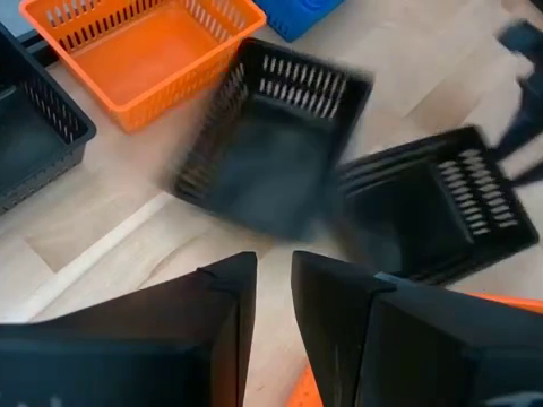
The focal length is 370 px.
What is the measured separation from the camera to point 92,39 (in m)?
0.33

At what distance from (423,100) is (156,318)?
0.46 metres

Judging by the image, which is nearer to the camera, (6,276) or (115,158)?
(6,276)

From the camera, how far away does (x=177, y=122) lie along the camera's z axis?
1.131 ft

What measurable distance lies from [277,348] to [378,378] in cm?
25.3

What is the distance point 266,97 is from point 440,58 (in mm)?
242

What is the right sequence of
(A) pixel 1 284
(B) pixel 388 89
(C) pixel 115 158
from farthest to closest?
(B) pixel 388 89, (C) pixel 115 158, (A) pixel 1 284

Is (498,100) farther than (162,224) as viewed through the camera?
Yes

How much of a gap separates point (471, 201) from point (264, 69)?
9.40 inches

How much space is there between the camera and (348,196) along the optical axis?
359 millimetres

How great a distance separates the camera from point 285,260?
32.9 centimetres

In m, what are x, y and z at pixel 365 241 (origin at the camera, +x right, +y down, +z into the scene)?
(0.087, 0.035, 0.349)

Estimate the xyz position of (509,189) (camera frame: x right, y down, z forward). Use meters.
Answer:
(0.216, -0.013, 0.350)

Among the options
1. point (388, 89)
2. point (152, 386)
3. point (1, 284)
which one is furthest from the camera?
point (388, 89)

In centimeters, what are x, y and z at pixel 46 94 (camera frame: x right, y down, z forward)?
(-16.5, -8.0, 25.5)

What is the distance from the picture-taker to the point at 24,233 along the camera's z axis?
0.27 m

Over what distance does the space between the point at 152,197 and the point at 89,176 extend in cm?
5.5

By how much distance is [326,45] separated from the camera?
0.43 meters

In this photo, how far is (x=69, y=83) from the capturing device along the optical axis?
0.32m

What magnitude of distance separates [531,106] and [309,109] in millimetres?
186

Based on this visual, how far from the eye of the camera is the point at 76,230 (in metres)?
0.28

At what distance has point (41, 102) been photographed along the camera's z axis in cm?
27.2

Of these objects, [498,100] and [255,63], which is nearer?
[255,63]
